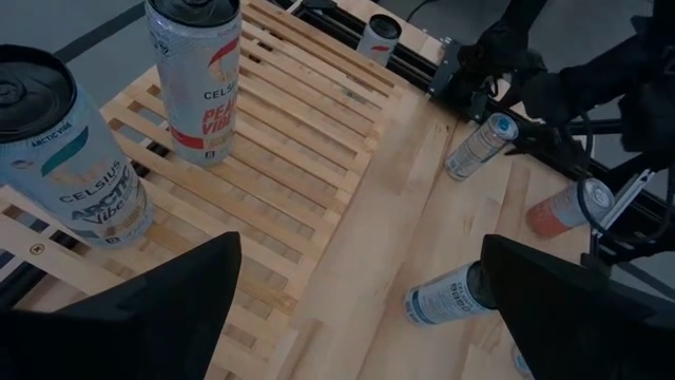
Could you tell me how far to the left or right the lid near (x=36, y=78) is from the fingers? Left: 15.1 centimeters.
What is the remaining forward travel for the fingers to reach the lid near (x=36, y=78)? ~6.9 centimeters.
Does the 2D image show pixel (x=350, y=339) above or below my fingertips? Below.
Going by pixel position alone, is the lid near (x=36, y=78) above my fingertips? Yes.
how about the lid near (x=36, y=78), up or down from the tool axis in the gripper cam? Up.
